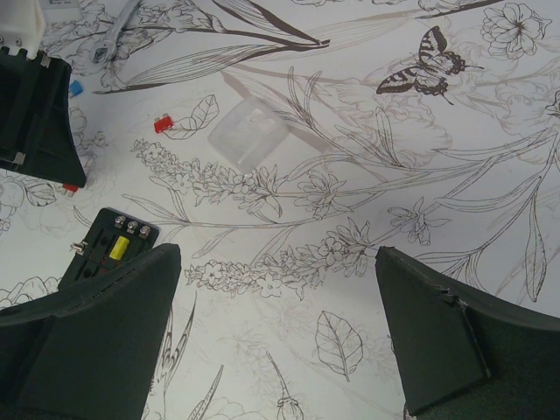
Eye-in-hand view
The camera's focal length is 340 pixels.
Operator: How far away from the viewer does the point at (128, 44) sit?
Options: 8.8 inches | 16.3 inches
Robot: 16.3 inches
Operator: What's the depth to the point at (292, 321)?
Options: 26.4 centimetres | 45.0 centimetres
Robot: 26.4 centimetres
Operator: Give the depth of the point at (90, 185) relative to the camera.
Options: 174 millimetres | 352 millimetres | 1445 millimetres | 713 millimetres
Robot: 352 millimetres
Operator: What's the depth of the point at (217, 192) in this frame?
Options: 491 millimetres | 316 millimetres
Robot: 316 millimetres
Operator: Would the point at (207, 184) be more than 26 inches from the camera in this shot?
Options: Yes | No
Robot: No
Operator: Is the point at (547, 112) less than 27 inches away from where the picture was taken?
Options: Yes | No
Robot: Yes
